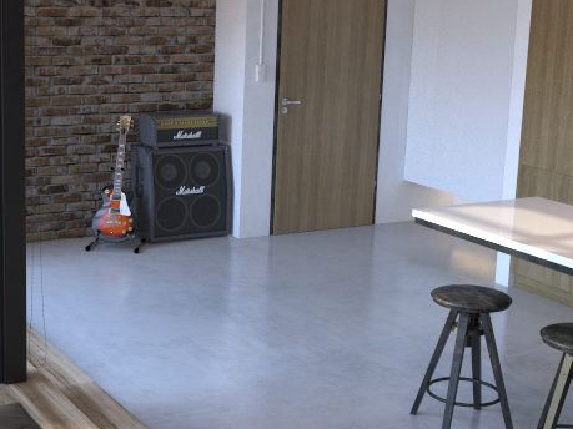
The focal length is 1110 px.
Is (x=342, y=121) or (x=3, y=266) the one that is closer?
(x=3, y=266)

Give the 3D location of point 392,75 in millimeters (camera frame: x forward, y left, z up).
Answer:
(8914, -844, 1114)

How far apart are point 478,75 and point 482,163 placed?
2.17 ft

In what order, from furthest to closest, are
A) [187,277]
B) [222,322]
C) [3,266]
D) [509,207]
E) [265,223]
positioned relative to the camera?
[265,223] > [187,277] > [222,322] > [509,207] > [3,266]

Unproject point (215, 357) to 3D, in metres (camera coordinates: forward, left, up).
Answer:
(5.88, 0.38, -0.76)

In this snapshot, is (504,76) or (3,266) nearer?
(3,266)

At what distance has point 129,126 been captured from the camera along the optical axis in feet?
26.8

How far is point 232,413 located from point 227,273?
7.81ft

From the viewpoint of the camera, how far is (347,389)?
553cm

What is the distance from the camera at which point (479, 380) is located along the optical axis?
5262 mm

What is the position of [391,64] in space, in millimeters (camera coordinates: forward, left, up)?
(8881, -831, 1200)

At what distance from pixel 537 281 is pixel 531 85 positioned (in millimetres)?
1268

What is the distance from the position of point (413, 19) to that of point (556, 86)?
7.19ft

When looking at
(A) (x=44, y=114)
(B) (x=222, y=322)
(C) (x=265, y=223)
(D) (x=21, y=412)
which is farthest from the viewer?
(C) (x=265, y=223)

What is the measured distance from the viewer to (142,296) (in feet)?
22.6

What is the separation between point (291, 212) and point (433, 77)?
154cm

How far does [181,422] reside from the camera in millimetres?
5031

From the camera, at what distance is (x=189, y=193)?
8247 mm

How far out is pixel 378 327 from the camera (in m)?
6.51

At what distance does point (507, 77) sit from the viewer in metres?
8.08

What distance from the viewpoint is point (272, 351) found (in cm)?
602

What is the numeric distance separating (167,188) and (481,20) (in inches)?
103

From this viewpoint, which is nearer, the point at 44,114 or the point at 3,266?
the point at 3,266
